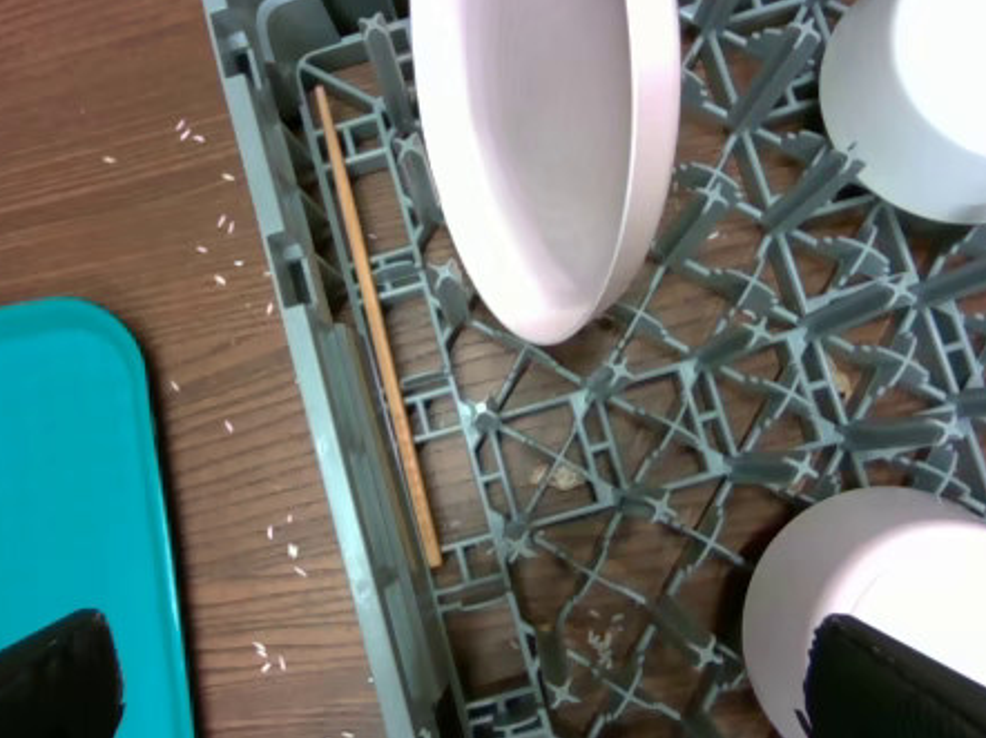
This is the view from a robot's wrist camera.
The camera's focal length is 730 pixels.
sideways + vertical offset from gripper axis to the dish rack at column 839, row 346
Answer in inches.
6.8 inches right / 2.0 inches down
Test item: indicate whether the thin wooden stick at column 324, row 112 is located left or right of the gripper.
Left
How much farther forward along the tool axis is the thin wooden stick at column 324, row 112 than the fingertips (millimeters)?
Roughly 310 millimeters
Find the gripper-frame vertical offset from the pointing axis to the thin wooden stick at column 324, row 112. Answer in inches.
1.8 inches up
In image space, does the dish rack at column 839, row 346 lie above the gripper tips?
Yes
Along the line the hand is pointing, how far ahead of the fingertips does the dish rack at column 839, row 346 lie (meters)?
Roughly 0.240 meters
